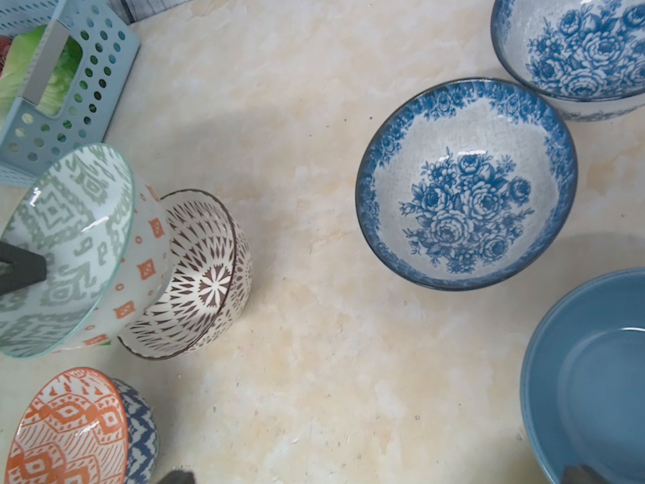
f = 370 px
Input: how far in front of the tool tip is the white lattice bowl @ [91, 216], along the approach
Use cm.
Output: Approximately 16.2 cm.
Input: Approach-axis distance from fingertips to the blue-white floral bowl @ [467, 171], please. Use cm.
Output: Estimated 19.4 cm.
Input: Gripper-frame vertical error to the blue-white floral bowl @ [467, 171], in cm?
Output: Move 2.1 cm up.
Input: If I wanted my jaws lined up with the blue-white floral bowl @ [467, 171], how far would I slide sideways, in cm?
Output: Looks like 6.4 cm to the right.
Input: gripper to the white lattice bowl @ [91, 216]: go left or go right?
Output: It's left for the white lattice bowl @ [91, 216].
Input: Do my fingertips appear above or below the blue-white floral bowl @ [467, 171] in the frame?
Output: The fingertips appear below the blue-white floral bowl @ [467, 171] in the frame.
